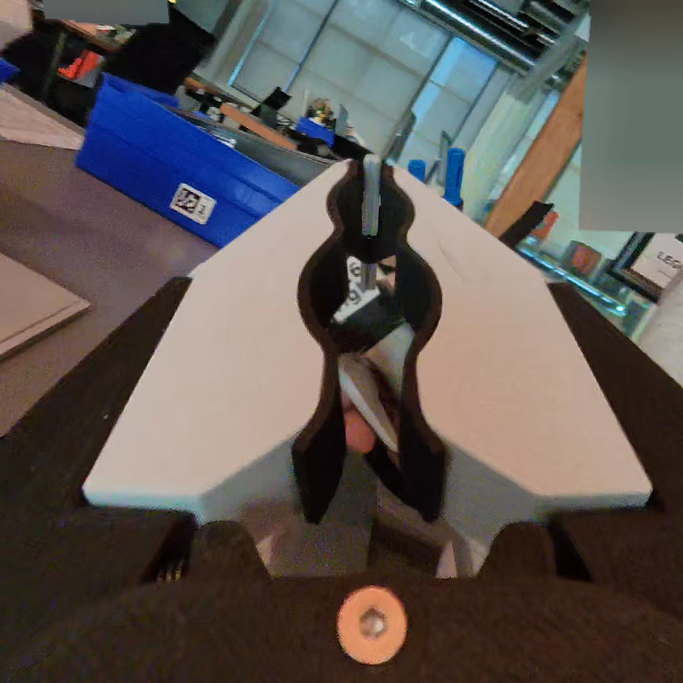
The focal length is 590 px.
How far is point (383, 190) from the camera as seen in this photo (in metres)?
0.121

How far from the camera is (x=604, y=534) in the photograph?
0.065 meters

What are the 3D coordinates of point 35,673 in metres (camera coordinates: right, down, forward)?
(-0.024, 0.025, 0.055)

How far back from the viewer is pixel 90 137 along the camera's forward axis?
1.972 ft

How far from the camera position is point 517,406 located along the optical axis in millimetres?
76

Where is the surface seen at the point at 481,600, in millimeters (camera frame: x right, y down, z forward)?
(13, 22, 57)

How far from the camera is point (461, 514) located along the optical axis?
0.255 ft

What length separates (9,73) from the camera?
1.145 feet

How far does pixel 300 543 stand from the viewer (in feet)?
0.947

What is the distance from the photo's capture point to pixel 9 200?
0.448m

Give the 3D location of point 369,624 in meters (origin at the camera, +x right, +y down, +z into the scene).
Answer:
(0.003, 0.024, 0.058)

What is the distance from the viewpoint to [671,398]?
0.076 meters
